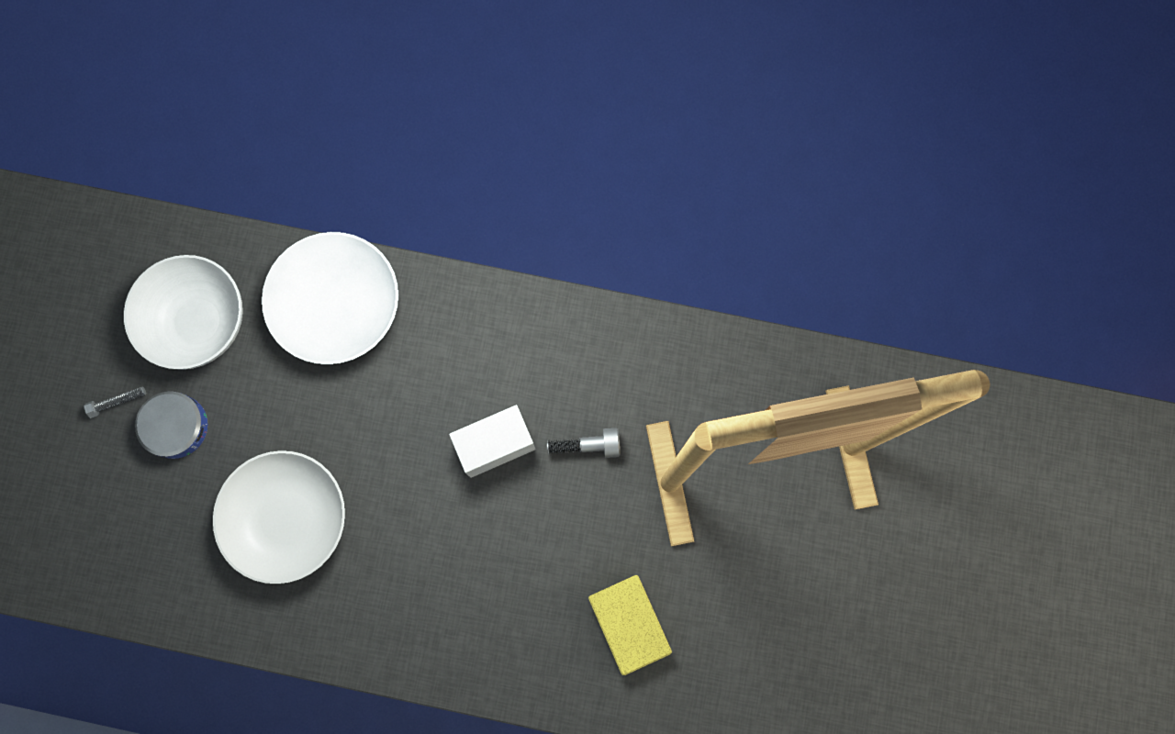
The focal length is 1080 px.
[request] Can you measure the can near (x=171, y=425) to the box near (x=492, y=441)?
[a] 0.42 metres
[b] 0.87 metres
[c] 1.80 metres
[reply] [a] 0.42 metres
[request] In this photo, does the box near (x=492, y=441) lie less than 0.57 metres from the point the shot was taken from?
[a] Yes
[b] No
[reply] [b] No
[request] What distance is the can near (x=171, y=425) from the camera at?
[a] 2.40 metres
[b] 1.40 metres
[reply] [b] 1.40 metres
[request] Next, the distance between the bowl near (x=183, y=312) and the surface at (x=216, y=256).
[a] 0.09 metres
[b] 0.04 metres
[c] 0.38 metres
[d] 0.18 metres
[reply] [a] 0.09 metres
[request] I'm trying to figure out if the surface at (x=73, y=2) or the bowl near (x=183, y=312) is closer to the camera. Which?
[a] the surface at (x=73, y=2)
[b] the bowl near (x=183, y=312)
[reply] [b] the bowl near (x=183, y=312)
[request] Between the surface at (x=314, y=261) and the surface at (x=715, y=82), how far is it?
[a] 2.37 metres
[b] 1.13 metres
[reply] [b] 1.13 metres
